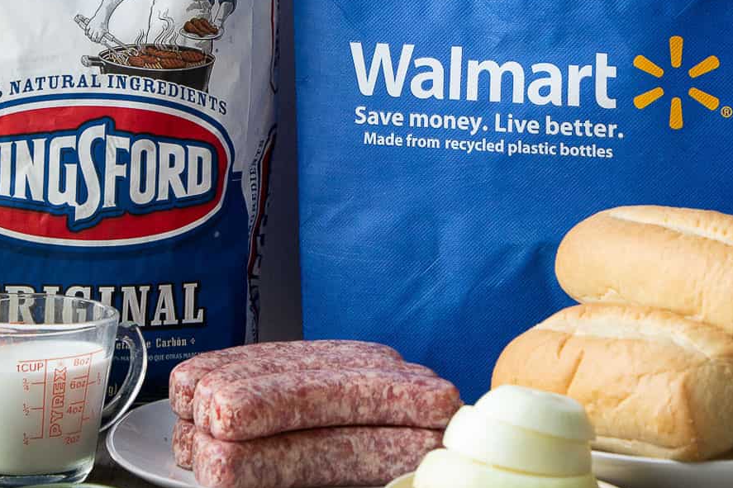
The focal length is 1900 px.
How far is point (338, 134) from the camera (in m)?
1.203
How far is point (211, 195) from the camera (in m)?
1.196
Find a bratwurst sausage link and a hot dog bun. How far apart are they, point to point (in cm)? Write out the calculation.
Bratwurst sausage link: at (330, 401), depth ~ 98.8 cm
Hot dog bun: at (642, 379), depth ~ 93.4 cm
Gap in the image plane ~ 15.4 cm
Depth gap = 98.8 - 93.4 = 5.4 cm
Distance = sqrt(gap in the image plane**2 + depth gap**2) = sqrt(15.4**2 + 5.4**2) = 16.3 cm
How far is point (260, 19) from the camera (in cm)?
121.8
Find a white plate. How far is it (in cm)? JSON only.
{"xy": [164, 472], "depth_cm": 100.5}
